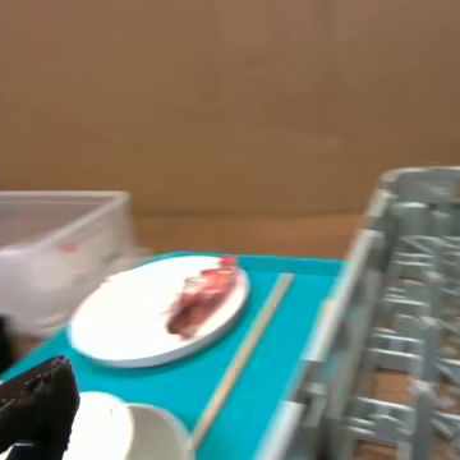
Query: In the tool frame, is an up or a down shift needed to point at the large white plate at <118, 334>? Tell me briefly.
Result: Move down.
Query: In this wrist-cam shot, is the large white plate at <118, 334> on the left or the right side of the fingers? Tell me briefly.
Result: Left, judging by the image.
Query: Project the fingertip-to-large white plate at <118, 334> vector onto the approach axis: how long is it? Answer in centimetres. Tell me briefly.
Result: About 27.4 cm.
